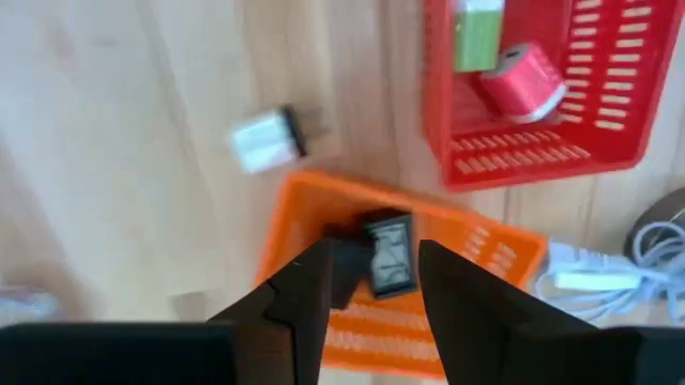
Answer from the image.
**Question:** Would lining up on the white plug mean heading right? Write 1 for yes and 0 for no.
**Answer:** 0

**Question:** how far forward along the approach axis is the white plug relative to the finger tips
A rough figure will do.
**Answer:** Around 8 cm.

